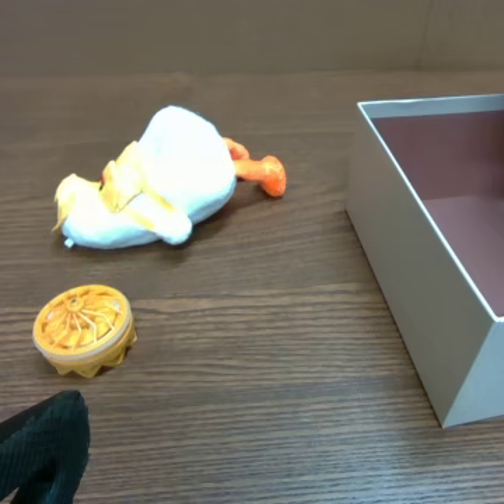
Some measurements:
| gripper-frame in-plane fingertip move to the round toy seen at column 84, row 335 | Left: 12.3 cm / down: 7.5 cm. |
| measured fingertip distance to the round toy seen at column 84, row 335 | 19.3 cm. |
